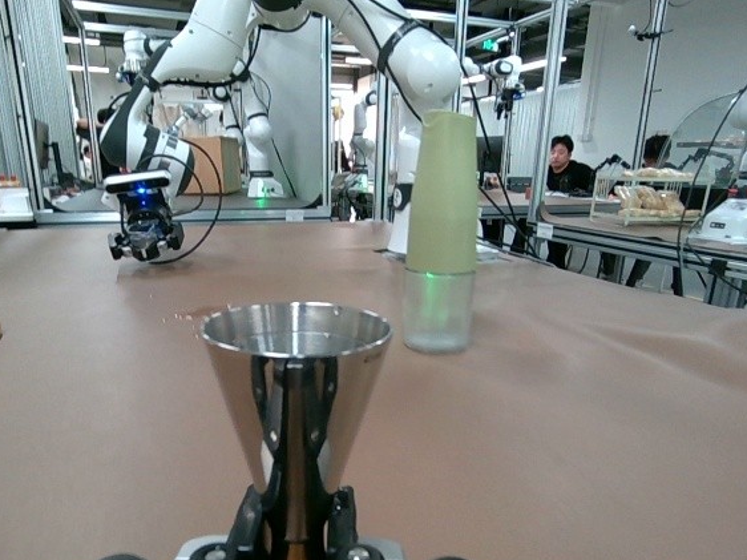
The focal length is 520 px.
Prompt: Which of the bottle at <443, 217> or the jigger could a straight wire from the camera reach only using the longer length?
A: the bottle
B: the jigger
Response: A

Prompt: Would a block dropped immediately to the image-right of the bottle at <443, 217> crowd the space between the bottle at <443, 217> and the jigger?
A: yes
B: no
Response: B

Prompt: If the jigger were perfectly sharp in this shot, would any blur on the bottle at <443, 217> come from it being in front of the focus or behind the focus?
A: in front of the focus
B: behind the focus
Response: B

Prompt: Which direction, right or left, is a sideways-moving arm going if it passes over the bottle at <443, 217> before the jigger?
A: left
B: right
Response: A

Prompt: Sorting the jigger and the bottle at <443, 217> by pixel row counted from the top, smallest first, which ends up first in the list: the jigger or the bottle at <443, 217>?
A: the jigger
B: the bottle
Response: B

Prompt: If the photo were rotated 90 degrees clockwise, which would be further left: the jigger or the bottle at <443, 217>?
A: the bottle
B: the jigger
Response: B

